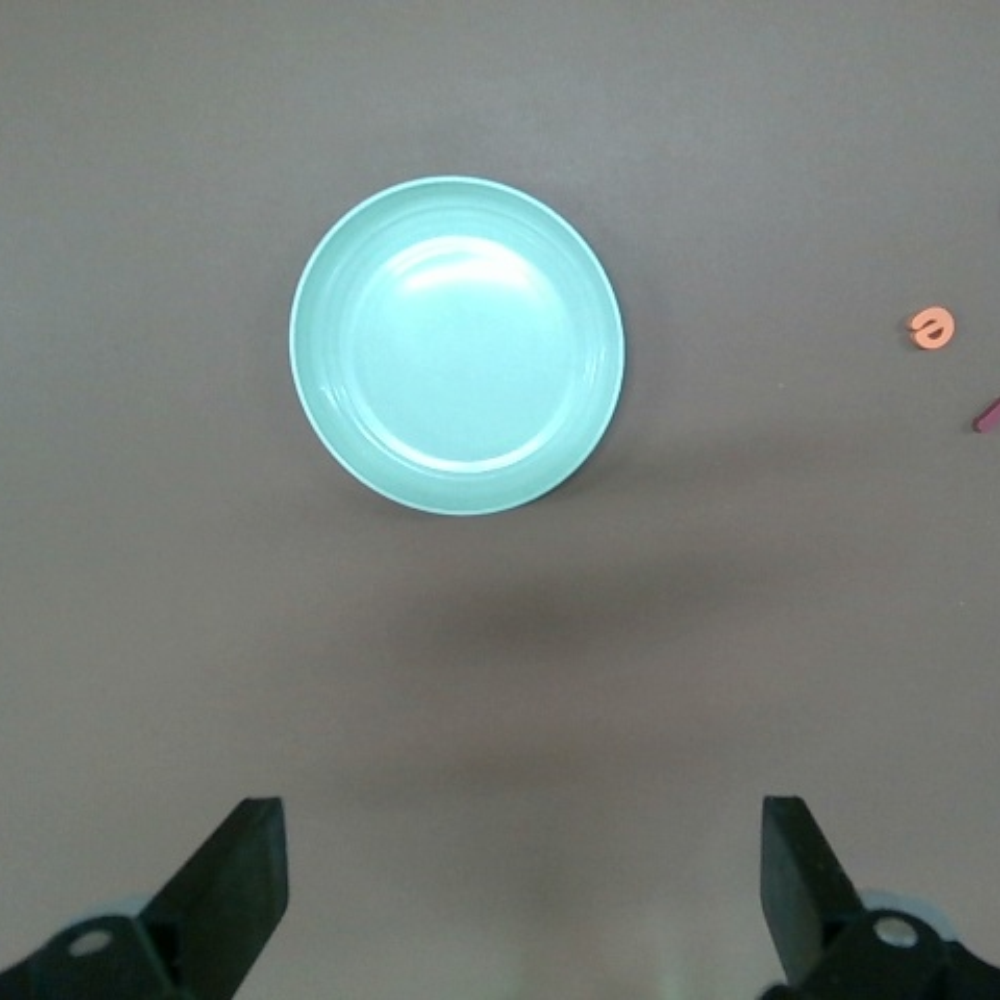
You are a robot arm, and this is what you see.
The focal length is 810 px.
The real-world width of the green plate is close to 8 inches.
